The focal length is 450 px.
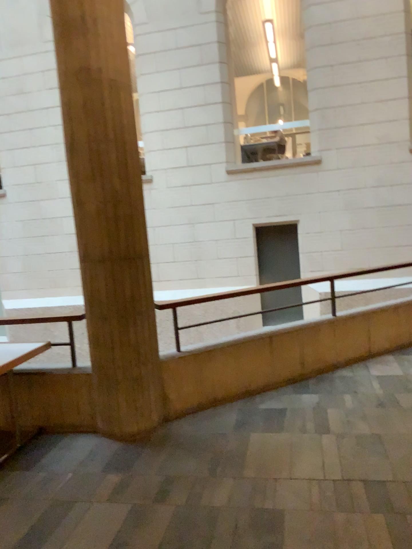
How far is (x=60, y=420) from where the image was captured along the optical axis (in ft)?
12.3

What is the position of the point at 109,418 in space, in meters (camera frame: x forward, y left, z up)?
(3.51, 0.75, -1.12)

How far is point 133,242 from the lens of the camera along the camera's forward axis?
3.45 m

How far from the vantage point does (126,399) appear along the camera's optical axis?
11.4 feet

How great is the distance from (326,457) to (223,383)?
1.29 m

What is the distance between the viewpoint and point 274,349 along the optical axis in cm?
434

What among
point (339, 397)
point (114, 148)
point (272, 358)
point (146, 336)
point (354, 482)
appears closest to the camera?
point (354, 482)

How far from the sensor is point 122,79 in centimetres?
330

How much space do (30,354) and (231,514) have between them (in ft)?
7.01

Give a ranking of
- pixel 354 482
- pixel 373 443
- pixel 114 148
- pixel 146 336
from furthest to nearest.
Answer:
1. pixel 146 336
2. pixel 114 148
3. pixel 373 443
4. pixel 354 482

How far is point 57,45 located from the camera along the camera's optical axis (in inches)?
128

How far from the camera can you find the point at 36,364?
3846mm

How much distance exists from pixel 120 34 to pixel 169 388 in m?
2.76

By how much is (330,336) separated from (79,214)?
2.79 m

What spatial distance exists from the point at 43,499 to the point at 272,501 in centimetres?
137

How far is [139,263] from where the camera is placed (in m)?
3.49

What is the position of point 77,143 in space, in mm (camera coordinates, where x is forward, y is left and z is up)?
(3293, 940, 937)

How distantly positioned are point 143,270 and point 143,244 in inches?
7.9

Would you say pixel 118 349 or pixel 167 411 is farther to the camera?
pixel 167 411

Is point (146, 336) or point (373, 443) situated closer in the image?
point (373, 443)

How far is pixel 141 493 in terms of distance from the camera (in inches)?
107

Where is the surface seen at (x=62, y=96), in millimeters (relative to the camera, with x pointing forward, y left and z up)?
(3285, 1046, 1276)
